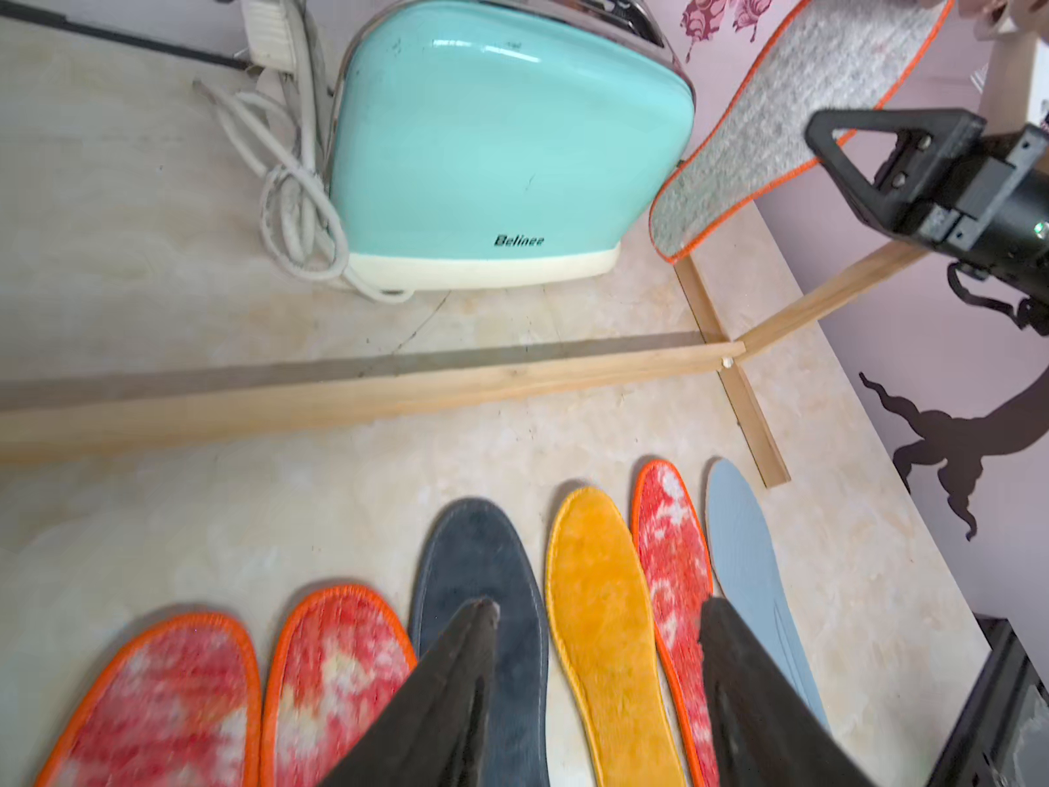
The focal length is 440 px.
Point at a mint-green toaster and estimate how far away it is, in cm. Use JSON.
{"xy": [513, 119], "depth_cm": 24.0}
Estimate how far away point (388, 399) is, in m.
0.280
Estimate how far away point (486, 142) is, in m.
0.246
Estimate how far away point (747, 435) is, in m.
0.476
